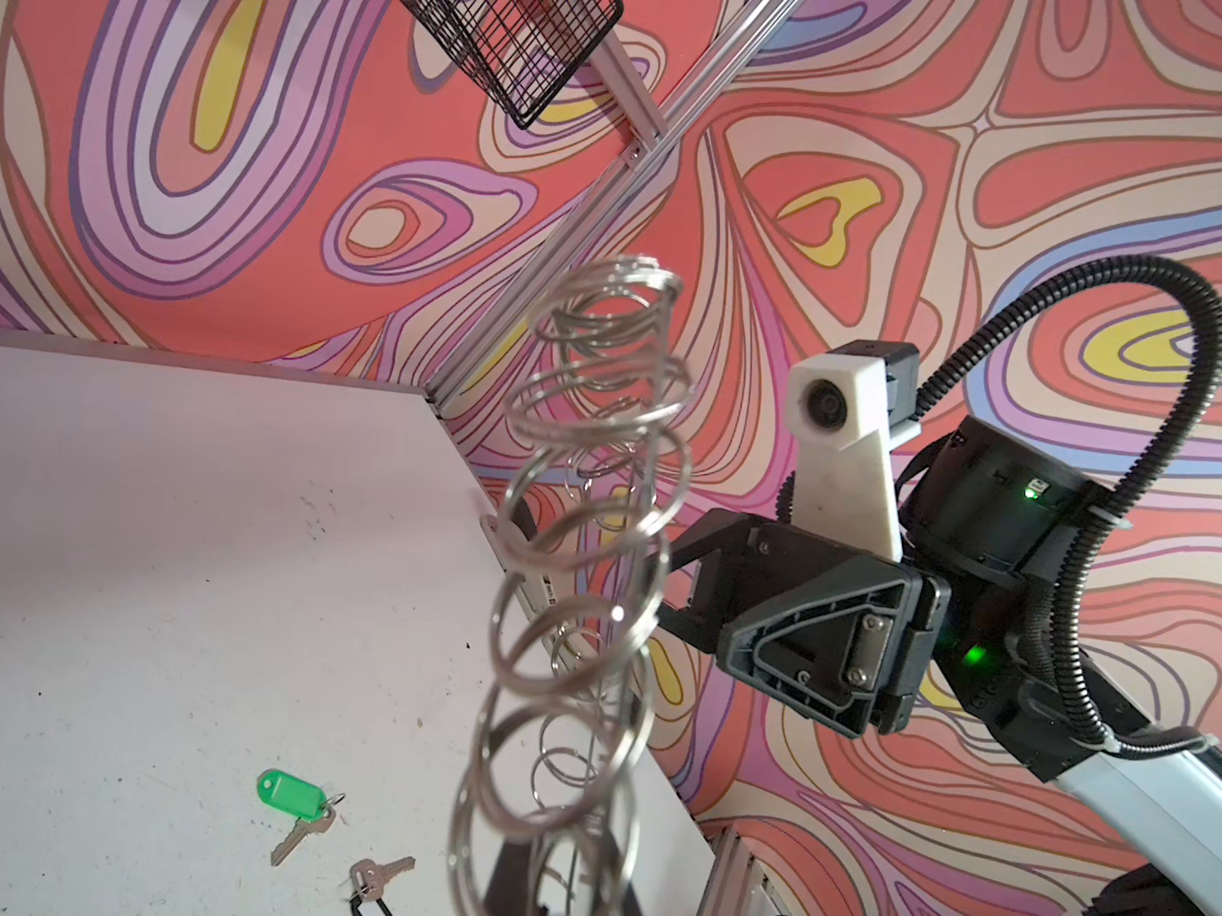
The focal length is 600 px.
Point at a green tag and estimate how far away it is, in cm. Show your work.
Location: (295, 796)
Edge pixels: (258, 781), (322, 809)
Size in pixels = sqrt((322 - 258)**2 + (809 - 781)**2) = 70 px
Physical size ~ 4.7 cm
Depth = focal length * physical size / size in pixels = 600 * 4.7 / 70 = 40.3 cm
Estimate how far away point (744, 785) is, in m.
0.80
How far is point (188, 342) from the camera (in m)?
0.60
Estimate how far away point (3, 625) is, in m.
0.35
